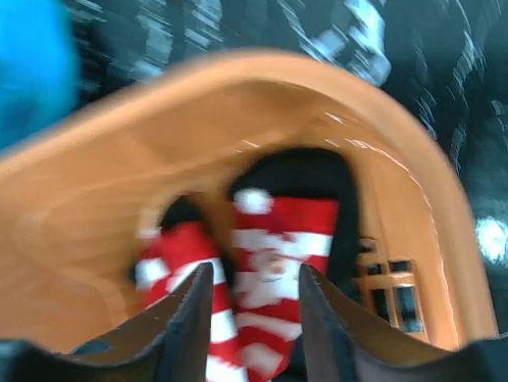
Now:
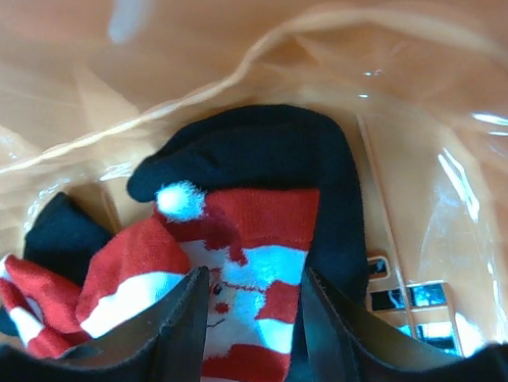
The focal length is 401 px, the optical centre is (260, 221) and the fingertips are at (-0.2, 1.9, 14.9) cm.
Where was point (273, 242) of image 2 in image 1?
[309, 230]
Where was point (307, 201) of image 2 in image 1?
[331, 206]
